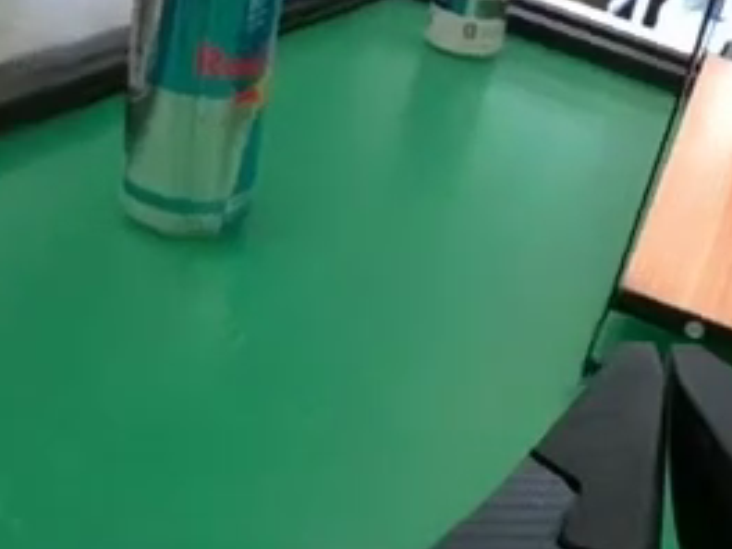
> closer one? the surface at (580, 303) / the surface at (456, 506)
the surface at (456, 506)
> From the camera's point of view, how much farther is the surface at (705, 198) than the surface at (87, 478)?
110 mm
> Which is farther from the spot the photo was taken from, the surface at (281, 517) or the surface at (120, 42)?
the surface at (120, 42)
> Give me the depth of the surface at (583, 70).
701 mm
